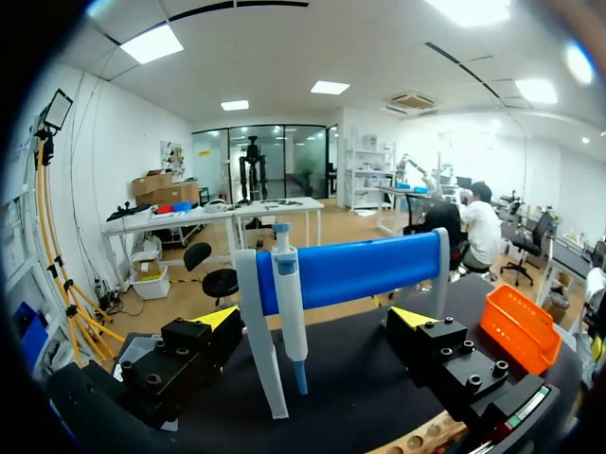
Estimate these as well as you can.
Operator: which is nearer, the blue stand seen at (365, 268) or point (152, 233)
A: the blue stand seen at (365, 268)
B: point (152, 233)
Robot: A
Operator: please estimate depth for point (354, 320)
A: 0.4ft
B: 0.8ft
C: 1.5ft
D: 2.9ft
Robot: C
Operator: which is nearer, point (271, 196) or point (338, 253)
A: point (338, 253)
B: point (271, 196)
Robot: A
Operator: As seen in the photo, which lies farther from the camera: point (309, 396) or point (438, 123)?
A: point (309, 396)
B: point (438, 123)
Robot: B
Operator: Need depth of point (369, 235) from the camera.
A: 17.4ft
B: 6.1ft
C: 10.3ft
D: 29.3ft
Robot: C
